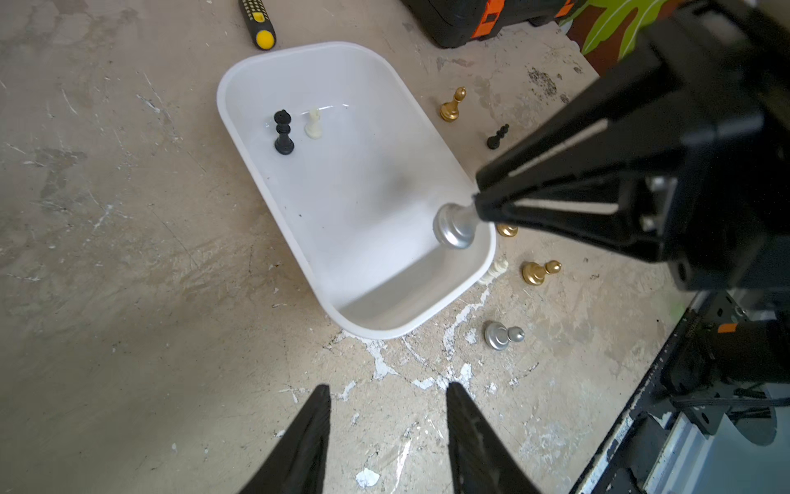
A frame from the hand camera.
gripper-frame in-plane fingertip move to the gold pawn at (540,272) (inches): right 6.5, down 3.1
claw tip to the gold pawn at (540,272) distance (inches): 10.5
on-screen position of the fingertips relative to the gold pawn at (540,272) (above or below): below
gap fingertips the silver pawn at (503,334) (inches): 8.1
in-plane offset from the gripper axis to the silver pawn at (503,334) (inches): right 4.3, down 4.2
